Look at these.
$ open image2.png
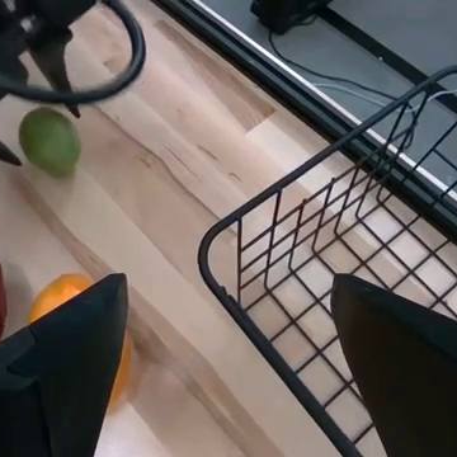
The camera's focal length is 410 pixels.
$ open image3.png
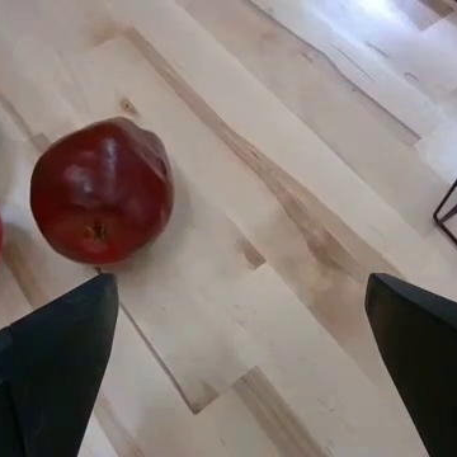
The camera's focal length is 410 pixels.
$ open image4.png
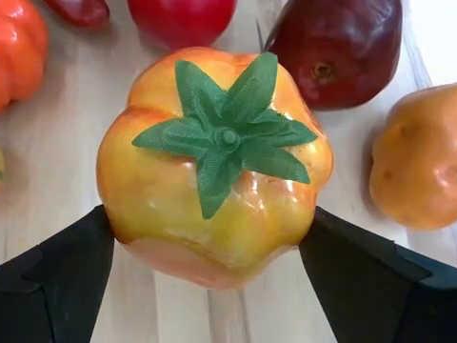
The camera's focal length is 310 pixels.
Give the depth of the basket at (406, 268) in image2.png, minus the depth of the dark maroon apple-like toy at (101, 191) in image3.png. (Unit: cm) 12.6
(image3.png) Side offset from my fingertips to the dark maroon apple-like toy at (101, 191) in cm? 6.5 left
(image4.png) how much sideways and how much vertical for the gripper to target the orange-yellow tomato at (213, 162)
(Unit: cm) 0.3 left / 2.9 up
